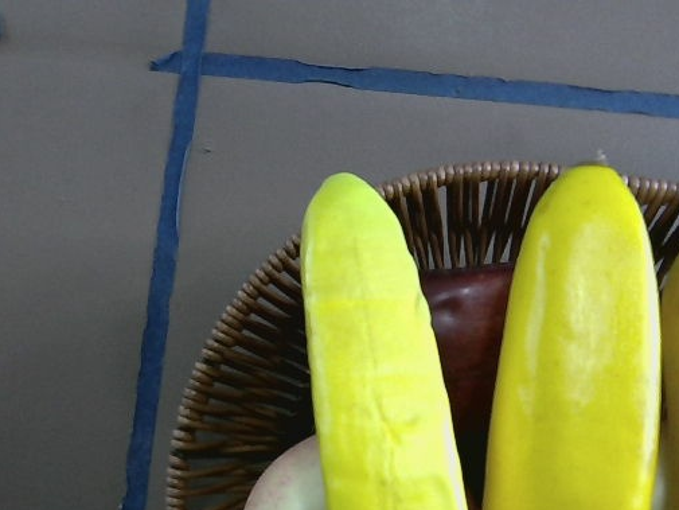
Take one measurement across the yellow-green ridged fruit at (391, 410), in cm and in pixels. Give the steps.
Actual size ≈ 3.3 cm
Opposite edges: (315, 421), (448, 403)
Apparent size = √((448 - 315)² + (421 - 403)²) = 134 px
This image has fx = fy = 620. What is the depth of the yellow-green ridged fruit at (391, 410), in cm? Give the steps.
Depth = focal length × actual size / apparent size = 620 × 3.3 / 134 = 15.3 cm
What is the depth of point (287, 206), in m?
0.262
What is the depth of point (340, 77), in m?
0.264
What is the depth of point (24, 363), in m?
0.262
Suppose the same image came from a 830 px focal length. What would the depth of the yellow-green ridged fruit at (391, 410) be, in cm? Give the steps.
Depth = focal length × actual size / apparent size = 830 × 3.3 / 134 = 20.4 cm
